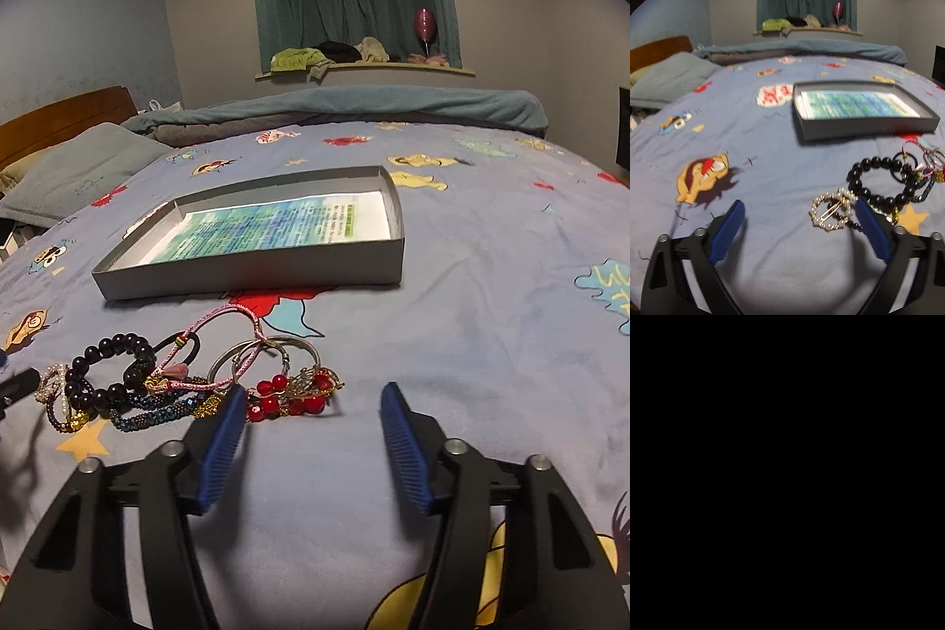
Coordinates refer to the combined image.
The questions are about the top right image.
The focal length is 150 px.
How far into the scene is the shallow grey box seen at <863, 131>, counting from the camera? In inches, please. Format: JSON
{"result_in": 7.9}
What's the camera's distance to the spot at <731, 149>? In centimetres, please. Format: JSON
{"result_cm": 21.9}
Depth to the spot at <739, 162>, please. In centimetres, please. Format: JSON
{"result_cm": 19.6}
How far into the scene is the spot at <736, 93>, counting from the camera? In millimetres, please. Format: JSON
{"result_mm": 401}
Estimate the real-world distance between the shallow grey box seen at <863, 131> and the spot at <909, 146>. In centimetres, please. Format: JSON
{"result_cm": 8.6}
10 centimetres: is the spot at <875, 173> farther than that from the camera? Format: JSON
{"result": true}
